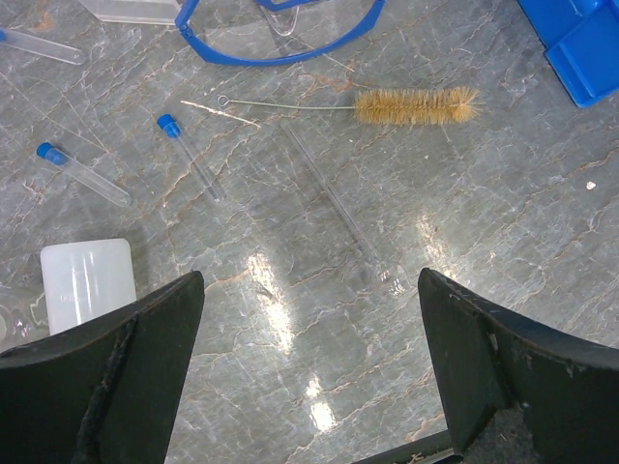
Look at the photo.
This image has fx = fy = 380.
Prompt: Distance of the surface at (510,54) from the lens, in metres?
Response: 0.306 m

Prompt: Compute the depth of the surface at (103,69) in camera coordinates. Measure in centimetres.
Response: 31.3 cm

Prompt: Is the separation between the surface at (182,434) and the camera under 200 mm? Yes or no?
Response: no

